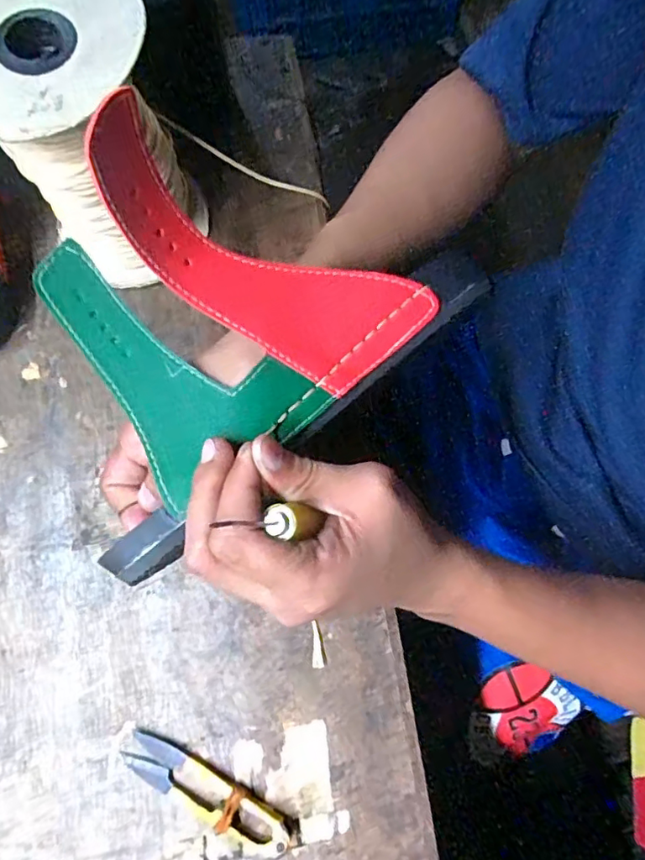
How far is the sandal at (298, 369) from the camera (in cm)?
22.8
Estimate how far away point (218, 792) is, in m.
0.289
